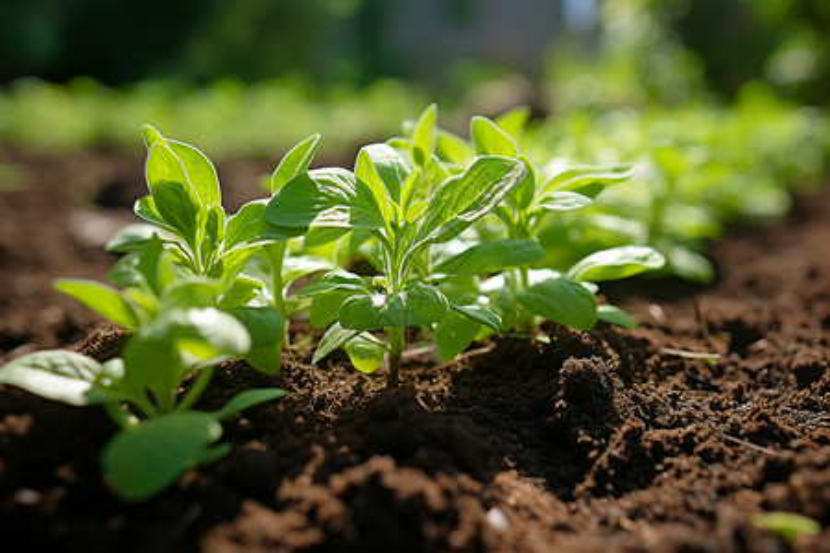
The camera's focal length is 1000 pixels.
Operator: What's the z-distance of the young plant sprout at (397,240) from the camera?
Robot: roughly 17.2 inches
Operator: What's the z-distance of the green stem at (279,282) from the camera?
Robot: roughly 18.0 inches
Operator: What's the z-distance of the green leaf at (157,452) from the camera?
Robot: roughly 13.6 inches
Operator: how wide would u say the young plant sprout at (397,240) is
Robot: roughly 4.2 inches
